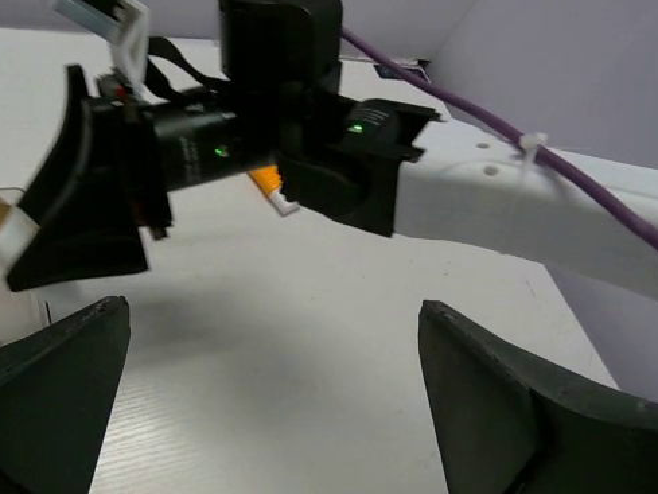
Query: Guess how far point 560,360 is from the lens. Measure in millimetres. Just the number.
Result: 702
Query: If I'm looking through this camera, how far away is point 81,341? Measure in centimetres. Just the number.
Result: 11.5
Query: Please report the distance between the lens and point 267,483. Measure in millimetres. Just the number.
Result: 453
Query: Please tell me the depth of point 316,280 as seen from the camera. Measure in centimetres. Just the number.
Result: 59.4
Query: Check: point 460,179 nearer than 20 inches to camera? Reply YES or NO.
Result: YES.
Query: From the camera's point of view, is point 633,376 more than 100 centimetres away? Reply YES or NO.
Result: NO.
